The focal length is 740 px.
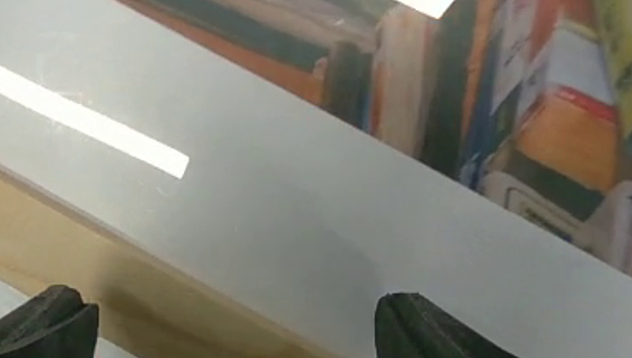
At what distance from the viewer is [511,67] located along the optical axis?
16.0 cm

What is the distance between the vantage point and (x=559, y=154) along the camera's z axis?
6.36 inches

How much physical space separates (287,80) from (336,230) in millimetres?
35

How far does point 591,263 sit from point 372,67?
64 millimetres

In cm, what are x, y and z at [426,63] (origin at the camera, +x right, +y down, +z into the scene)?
(2.3, -2.4, 16.1)

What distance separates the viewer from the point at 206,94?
165mm

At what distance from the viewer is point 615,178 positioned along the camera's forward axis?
0.162 metres

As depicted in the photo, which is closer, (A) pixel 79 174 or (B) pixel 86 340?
(B) pixel 86 340

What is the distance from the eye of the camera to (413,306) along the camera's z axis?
13.3cm

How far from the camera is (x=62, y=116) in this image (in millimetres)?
167

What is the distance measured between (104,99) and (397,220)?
0.235 feet

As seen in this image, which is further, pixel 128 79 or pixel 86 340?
pixel 128 79

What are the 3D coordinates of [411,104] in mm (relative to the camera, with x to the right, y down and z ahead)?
(20, -16, 162)

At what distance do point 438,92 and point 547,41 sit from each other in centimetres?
2.4

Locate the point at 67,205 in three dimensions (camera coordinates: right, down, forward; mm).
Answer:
(-59, 6, 171)

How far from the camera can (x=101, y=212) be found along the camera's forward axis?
0.170 metres

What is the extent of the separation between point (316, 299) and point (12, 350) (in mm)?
81

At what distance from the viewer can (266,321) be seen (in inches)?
6.72

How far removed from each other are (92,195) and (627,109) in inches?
4.65

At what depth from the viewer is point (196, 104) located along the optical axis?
165 mm
